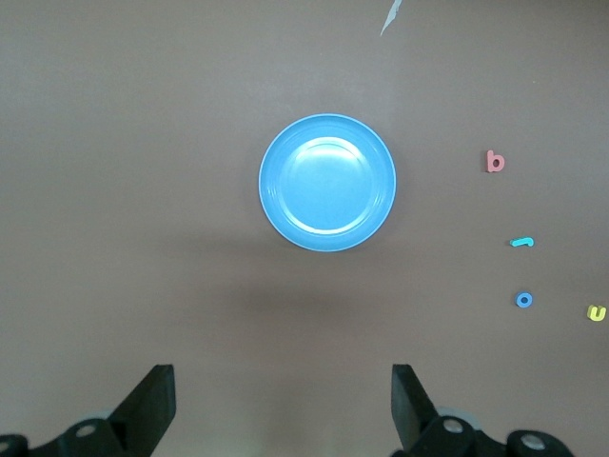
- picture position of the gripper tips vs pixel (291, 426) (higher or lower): Higher.
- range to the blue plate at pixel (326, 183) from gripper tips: 40.8 cm.
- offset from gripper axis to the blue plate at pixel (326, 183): 3.8 cm right, then 10.1 cm up.
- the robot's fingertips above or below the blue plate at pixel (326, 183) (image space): Below.
